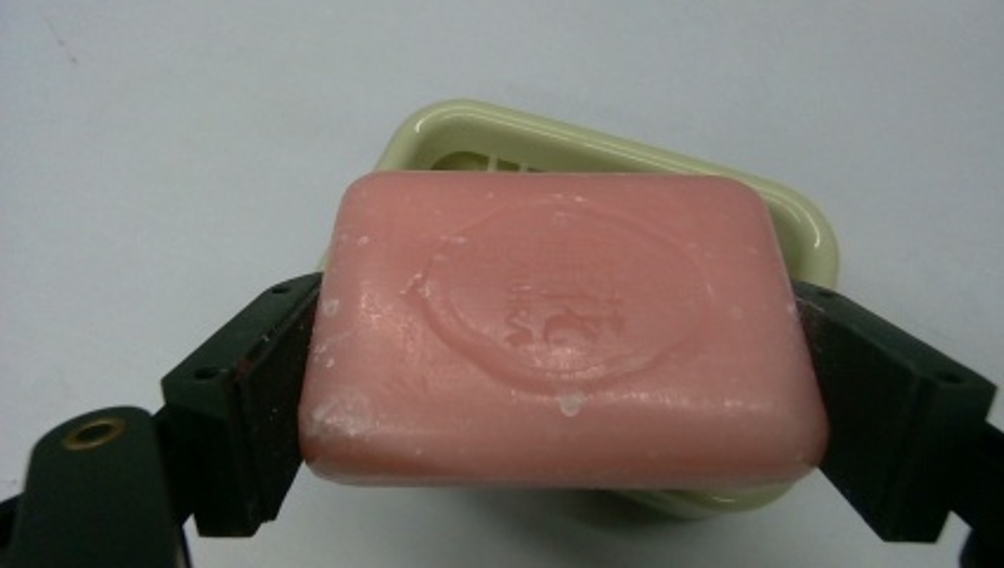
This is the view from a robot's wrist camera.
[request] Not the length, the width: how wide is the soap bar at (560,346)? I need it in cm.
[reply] 4.8 centimeters.
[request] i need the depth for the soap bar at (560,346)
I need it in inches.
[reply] 2.8 inches.
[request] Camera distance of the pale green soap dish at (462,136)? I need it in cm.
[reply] 15.2 centimeters.
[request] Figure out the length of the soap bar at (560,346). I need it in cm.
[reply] 7.0 centimeters.
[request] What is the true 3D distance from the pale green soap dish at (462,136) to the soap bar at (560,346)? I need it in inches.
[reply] 3.9 inches.
